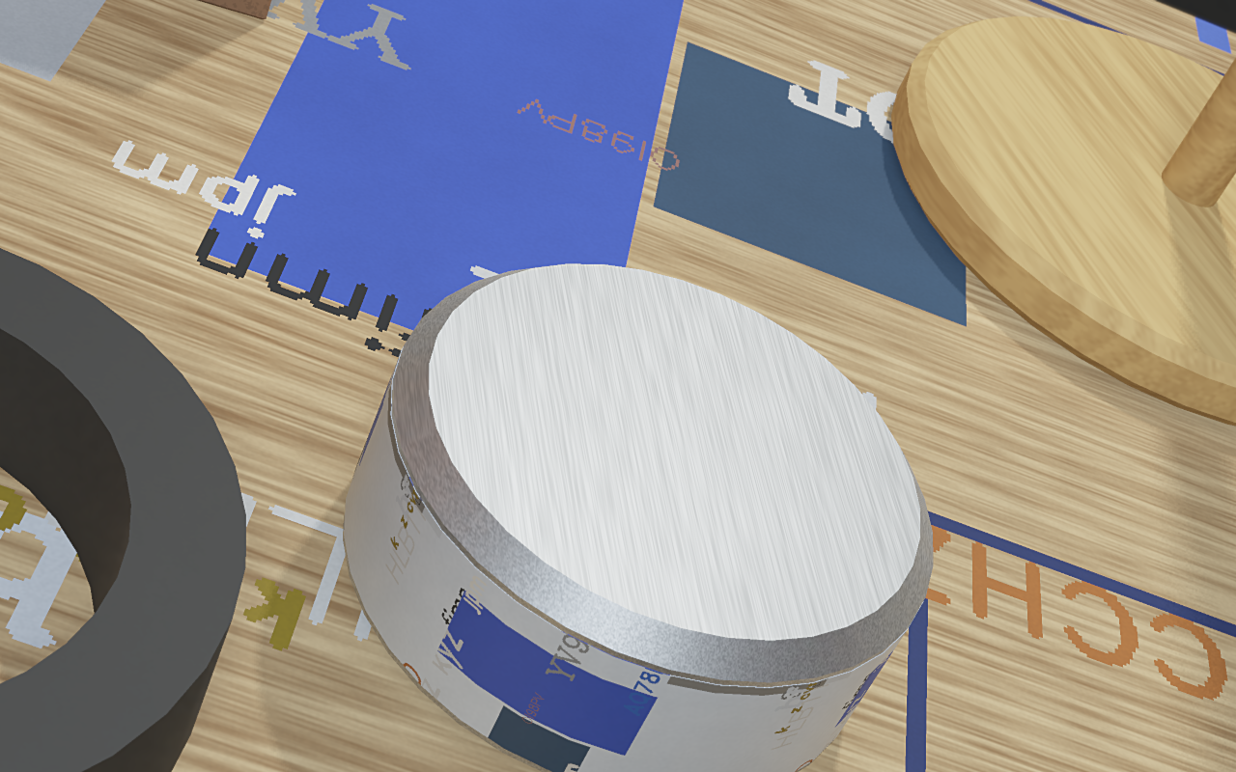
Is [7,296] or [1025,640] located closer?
[7,296]

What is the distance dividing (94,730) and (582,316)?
0.349ft

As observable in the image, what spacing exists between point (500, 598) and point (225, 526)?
1.48 inches

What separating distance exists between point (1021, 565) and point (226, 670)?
0.149m

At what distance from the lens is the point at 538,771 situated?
30.0 cm

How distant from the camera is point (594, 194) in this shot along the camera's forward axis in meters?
0.413

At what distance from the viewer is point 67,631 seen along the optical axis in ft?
0.948

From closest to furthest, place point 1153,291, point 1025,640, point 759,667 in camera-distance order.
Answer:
point 759,667 → point 1025,640 → point 1153,291

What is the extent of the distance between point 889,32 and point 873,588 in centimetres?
24.0

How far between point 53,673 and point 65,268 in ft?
0.352

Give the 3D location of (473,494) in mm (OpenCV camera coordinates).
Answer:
(-19, 15, 285)

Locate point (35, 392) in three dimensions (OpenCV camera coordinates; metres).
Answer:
(-0.081, 0.001, 0.295)

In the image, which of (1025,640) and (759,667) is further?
(1025,640)

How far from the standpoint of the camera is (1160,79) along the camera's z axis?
20.07 inches

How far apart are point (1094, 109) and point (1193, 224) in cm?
4.1

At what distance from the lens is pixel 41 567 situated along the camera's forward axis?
295 mm

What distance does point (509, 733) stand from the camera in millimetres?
292

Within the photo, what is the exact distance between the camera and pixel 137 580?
0.879 feet

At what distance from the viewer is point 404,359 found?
1.004 feet

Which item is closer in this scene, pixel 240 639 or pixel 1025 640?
pixel 240 639

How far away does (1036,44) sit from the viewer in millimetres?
500

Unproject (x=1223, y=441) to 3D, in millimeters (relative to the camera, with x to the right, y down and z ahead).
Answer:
(122, 11, 427)

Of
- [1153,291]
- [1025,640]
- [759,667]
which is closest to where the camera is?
[759,667]
